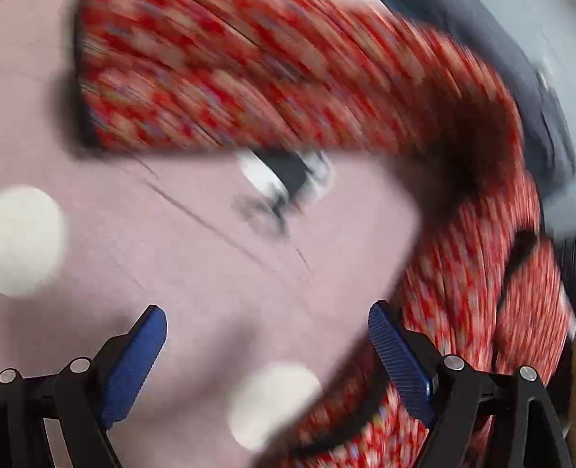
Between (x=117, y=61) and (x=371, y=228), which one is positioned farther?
(x=371, y=228)

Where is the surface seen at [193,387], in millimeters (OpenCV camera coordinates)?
(-65, 110, 178)

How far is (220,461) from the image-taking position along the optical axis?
0.17 meters

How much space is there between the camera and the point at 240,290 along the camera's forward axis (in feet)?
0.67

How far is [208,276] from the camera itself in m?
0.20

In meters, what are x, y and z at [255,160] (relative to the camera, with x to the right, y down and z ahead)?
(-0.025, -0.057, 0.221)

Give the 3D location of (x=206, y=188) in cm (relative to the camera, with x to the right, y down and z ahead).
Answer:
(-5.9, -3.3, 20.2)

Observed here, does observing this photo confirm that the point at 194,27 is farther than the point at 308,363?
No

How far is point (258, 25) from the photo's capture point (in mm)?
121

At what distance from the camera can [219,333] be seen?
192 millimetres

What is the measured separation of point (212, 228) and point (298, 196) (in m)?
0.07

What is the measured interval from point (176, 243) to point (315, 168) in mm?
130

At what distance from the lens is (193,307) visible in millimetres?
187

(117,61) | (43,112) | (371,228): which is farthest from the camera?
(371,228)

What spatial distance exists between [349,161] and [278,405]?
0.725 ft

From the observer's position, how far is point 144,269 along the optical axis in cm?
17.7

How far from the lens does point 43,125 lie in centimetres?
15.1

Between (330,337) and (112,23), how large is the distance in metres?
0.26

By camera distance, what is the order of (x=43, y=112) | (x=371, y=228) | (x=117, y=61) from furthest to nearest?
1. (x=371, y=228)
2. (x=43, y=112)
3. (x=117, y=61)

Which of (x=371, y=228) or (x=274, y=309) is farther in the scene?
(x=371, y=228)

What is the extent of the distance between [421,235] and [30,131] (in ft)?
1.24

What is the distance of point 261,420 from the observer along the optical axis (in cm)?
19.4

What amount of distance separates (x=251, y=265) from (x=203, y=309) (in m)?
0.05
